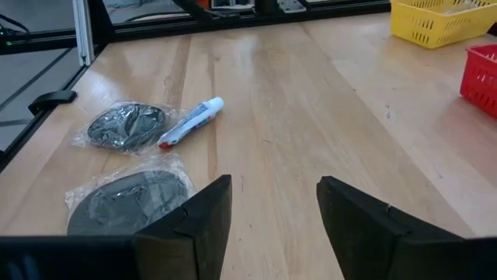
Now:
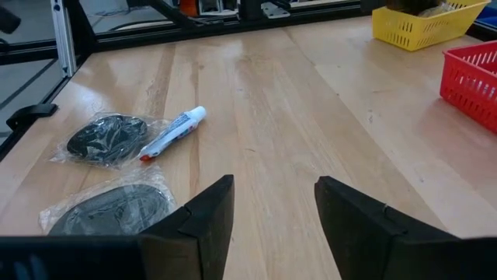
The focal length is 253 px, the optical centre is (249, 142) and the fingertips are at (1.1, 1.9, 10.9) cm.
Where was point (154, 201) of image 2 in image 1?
[173, 187]
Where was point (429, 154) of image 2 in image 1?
[448, 151]
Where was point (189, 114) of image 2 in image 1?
[206, 104]
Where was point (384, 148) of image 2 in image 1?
[402, 145]
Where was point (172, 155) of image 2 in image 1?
[191, 144]
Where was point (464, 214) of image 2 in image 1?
[485, 210]
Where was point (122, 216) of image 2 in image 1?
[143, 200]
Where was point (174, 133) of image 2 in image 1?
[192, 122]
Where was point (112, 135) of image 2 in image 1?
[131, 123]
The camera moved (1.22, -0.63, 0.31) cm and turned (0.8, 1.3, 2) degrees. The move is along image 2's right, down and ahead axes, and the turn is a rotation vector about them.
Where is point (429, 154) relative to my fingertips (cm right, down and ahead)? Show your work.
Match in image 1: (448, 151)
Lens distortion: small
With the camera's turn undone = (448, 151) rotated by (-0.8, -1.3, -2) degrees = (439, 148)
Disparity in x = 439 − 429 = 10 px
Pixels from centre = 439 − 249 = 190 px
Depth = (focal length × move right − pixels from centre × move ahead) / disparity = (253 × 1.22 − 190 × 0.31) / 10 = (308.66 − 58.9) / 10 = 249.76 / 10 = 25.0 cm
Right of the camera ≈ 18.1 cm
Down from the camera ≈ 1.2 cm
From the fingertips = (right, down, depth) − fingertips = (18.1, 1.2, 25.0) − (1.1, 1.9, 10.9) = (17.0, -0.7, 14.1) cm
Would the fingertips close on that exact spot? no
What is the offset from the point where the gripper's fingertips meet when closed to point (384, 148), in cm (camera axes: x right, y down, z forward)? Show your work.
Match in image 1: (402, 145)
Lens distortion: small
With the camera's turn undone = (402, 145) rotated by (-0.8, -1.3, -2) degrees = (394, 143)
Disparity in x = 394 − 384 = 10 px
Pixels from centre = 394 − 249 = 145 px
Depth = (focal length × move right − pixels from centre × move ahead) / disparity = (253 × 1.22 − 145 × 0.31) / 10 = (308.66 − 44.95) / 10 = 263.71 / 10 = 26.4 cm
Right of the camera = (x − centre x) × depth / focal length = (384 − 249) × 26.4 / 253 = 14.1 cm
Down from the camera = (y − centre y) × depth / focal length = (148 − 142) × 26.4 / 253 = 0.6 cm
From the fingertips = (right, down, depth) − fingertips = (14.1, 0.6, 26.4) − (1.1, 1.9, 10.9) = (13.0, -1.3, 15.5) cm
Would the fingertips close on that exact spot? no
